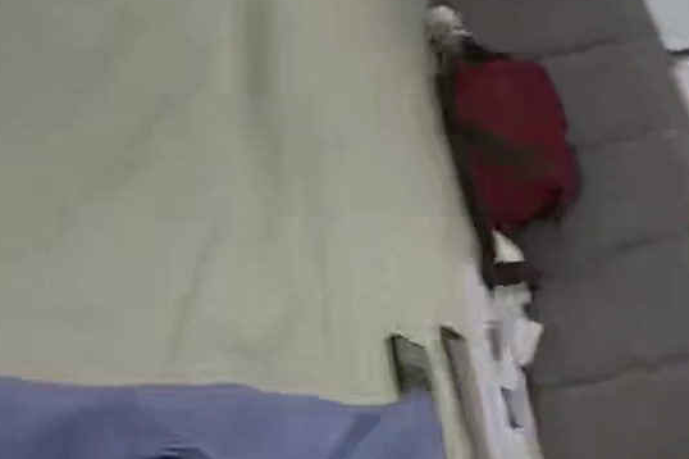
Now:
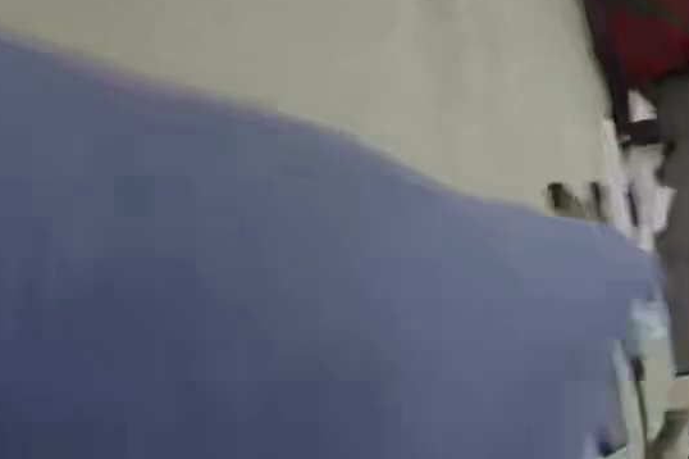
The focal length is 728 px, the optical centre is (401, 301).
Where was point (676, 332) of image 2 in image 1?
[546, 454]
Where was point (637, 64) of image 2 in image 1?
[501, 211]
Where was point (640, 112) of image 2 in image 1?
[506, 253]
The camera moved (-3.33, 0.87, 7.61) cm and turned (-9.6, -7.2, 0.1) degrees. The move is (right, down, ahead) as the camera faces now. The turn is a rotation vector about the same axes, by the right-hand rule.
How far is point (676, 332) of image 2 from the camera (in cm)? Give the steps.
In image 1: (546, 454)
Lens distortion: too large to triangulate
Depth by eye: about 92.0 cm
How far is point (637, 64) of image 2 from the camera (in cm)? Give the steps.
In image 1: (501, 211)
Lens distortion: too large to triangulate
Depth by eye: about 81.7 cm
